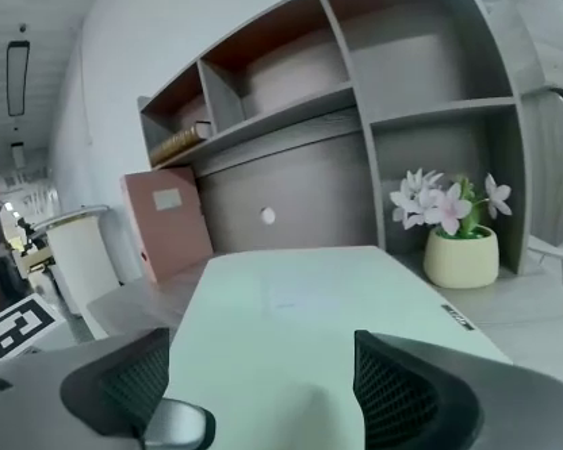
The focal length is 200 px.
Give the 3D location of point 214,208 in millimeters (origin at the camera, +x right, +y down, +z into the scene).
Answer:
(-228, -57, 673)

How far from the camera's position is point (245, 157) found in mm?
553

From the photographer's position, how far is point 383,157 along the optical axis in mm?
411

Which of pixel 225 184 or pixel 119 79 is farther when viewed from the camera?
pixel 119 79

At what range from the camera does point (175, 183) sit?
0.584m

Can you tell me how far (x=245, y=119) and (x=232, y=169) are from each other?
151 mm

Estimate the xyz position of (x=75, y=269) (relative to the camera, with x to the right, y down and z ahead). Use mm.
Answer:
(-1056, 225, 731)

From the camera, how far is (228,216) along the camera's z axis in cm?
65.6

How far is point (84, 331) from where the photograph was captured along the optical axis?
94.2 cm

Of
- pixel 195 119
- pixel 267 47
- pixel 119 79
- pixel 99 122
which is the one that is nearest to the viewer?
pixel 267 47

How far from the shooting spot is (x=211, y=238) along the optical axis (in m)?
0.721

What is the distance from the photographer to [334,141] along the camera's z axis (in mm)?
448

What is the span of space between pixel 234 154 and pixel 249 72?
0.236m

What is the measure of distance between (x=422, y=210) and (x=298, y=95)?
0.375 metres

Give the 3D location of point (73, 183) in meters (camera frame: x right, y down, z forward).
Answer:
(-2.280, -0.504, 1.582)

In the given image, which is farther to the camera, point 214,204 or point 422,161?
point 214,204

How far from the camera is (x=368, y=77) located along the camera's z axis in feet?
1.233

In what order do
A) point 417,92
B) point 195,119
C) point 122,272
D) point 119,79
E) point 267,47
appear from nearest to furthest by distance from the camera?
point 417,92, point 267,47, point 195,119, point 119,79, point 122,272

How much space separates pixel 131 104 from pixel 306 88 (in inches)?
34.51

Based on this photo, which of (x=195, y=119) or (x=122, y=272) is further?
(x=122, y=272)

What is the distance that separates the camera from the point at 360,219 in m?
0.474

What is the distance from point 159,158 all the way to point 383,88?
0.589 meters

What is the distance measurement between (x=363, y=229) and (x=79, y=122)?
87.01 inches
